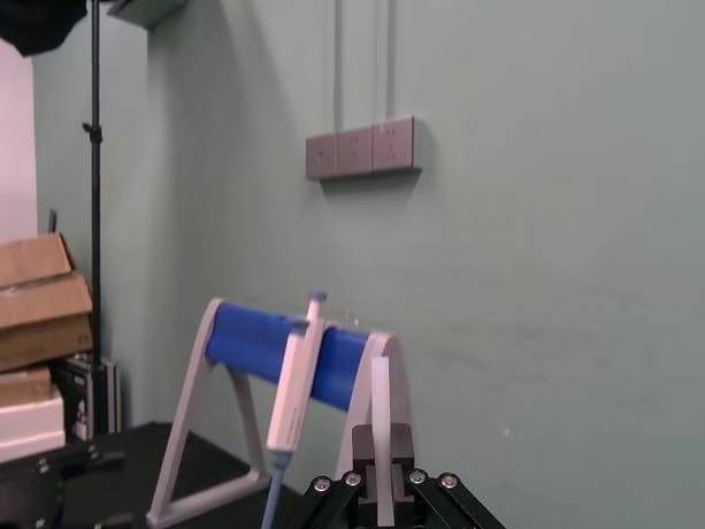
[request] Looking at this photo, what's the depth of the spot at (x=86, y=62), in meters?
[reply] 1.850
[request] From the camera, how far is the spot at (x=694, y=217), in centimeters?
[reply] 55.3
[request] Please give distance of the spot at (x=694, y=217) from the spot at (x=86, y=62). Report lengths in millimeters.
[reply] 2128
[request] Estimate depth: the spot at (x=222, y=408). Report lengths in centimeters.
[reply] 124.0
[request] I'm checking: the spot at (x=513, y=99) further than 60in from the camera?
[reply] No
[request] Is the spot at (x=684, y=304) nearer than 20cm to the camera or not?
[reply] No
